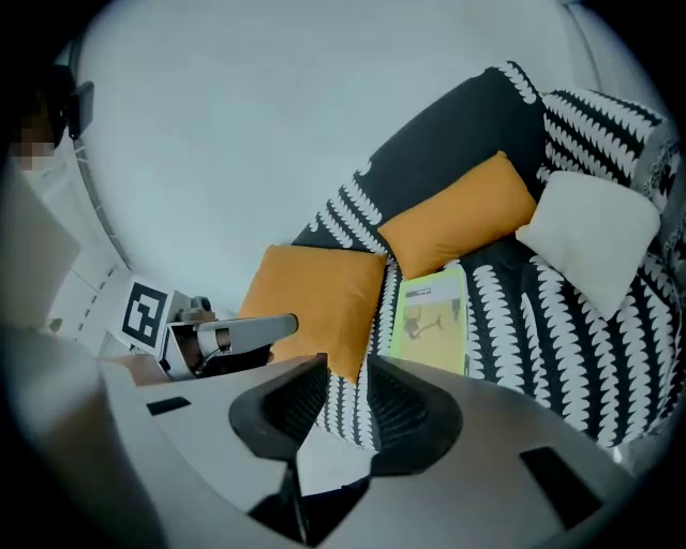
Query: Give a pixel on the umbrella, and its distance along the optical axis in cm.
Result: umbrella not visible
Query: Check whether the camera can see a book. Answer yes or no.
Result: yes
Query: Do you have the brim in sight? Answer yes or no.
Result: no
